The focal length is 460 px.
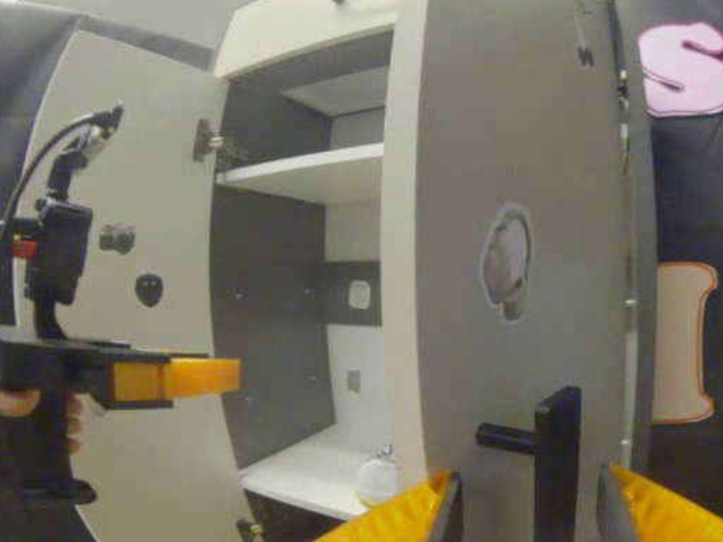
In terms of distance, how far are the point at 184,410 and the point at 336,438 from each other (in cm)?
28.9

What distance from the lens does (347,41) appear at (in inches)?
18.06

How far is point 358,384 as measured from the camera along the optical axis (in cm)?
75.1

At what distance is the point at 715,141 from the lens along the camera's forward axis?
0.509 metres

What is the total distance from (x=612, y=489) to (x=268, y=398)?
0.602 m

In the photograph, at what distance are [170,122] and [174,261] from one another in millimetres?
182

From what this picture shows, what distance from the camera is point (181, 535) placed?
1.440 feet

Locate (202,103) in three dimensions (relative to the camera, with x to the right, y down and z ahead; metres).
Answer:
(-0.223, -0.236, 0.526)

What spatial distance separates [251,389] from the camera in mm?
619

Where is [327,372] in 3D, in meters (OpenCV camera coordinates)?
(-0.066, 0.198, 0.776)

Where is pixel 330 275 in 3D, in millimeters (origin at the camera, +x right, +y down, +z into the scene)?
(-54, 9, 773)

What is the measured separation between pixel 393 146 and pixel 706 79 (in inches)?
28.57

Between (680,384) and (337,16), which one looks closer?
(337,16)

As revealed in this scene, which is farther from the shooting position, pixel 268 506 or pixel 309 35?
pixel 268 506

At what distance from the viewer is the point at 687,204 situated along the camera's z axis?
53.8cm

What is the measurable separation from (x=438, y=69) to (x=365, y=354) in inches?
25.39

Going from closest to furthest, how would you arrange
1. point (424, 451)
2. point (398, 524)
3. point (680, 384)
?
point (398, 524)
point (424, 451)
point (680, 384)

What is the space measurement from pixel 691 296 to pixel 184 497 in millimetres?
771

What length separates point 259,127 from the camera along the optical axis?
0.629m

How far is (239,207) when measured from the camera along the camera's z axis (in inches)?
24.29

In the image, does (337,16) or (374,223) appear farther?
(374,223)

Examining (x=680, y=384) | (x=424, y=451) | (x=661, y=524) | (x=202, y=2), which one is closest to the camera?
(x=661, y=524)

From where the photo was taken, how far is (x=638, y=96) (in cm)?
28.6
